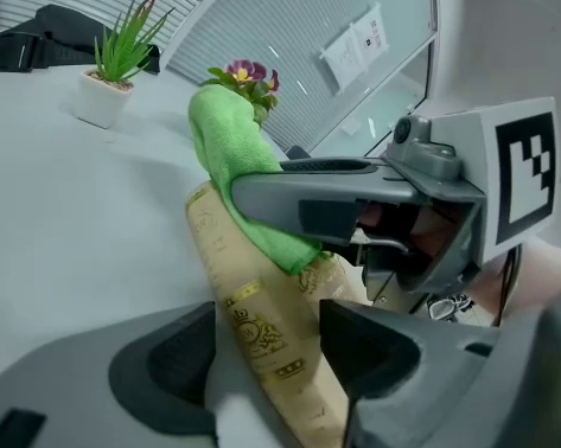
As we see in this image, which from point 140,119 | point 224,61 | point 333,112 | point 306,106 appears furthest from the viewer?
point 333,112

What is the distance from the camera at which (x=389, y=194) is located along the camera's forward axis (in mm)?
86

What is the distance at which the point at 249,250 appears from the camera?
0.361ft

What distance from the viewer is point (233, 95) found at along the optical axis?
118 mm

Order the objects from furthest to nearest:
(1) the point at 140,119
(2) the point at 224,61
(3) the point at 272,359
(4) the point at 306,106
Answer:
(4) the point at 306,106, (2) the point at 224,61, (1) the point at 140,119, (3) the point at 272,359

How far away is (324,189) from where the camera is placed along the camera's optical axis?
0.098 m

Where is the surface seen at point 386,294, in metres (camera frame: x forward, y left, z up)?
(0.126, -0.082, -0.055)

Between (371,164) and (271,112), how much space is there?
922 millimetres

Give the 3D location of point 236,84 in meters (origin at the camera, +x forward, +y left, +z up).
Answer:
(0.187, 0.053, 0.178)

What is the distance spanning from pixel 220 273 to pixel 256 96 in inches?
8.89

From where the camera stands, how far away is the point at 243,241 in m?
0.113

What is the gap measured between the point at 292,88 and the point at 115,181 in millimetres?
982

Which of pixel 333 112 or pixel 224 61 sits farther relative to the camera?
pixel 333 112

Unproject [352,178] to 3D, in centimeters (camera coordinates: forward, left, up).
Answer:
(10.2, -4.4, 2.7)

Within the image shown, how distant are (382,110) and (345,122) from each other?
2.658 ft

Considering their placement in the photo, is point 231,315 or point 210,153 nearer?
point 231,315

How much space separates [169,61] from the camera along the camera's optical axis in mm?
407

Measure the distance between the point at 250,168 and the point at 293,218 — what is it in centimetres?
4.6

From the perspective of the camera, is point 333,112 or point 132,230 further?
point 333,112

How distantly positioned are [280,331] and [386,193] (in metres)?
0.090

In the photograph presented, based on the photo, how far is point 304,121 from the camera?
102.8 cm

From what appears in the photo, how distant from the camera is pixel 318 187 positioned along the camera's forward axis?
0.099 metres

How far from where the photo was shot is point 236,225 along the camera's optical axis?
118 mm
